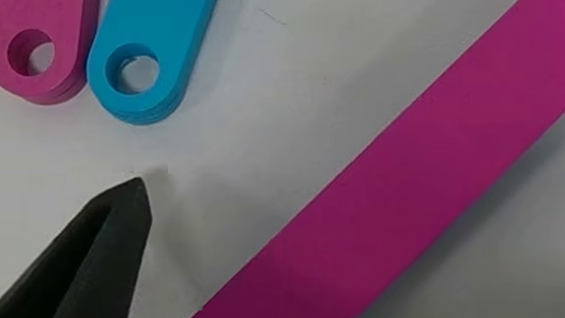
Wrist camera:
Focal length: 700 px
Q: Now find how far the spot at pixel (515,271) is from the loose pink bar at (381,227). In centimeters, please. A rough figure will do. Just the number.
A: 3
Q: Do you think the spot at pixel (351,9) or the loose pink bar at (381,227) is closer to the camera?
A: loose pink bar at (381,227)
Q: Along the viewing direction, how far away is the spot at pixel (66,205)? In centimeters, please. A rough figure will do. Just the number.
A: 14
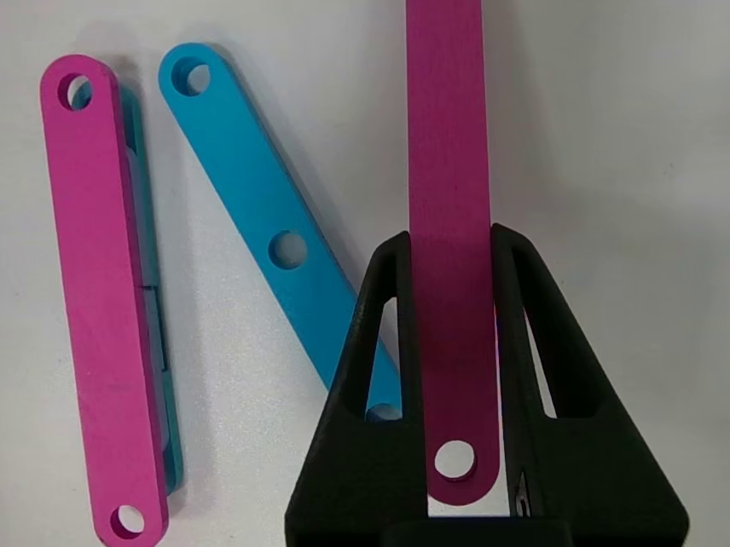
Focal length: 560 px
Q: Now find how far the slanted blue bar at (250,189) is from the spot at pixel (553,123). In centimeters, please. A rough figure will do. Just the number.
A: 8
Q: Along the viewing direction, how far away is the spot at pixel (553,123)? In centimeters, please. A rough figure will do. Just the number.
A: 14
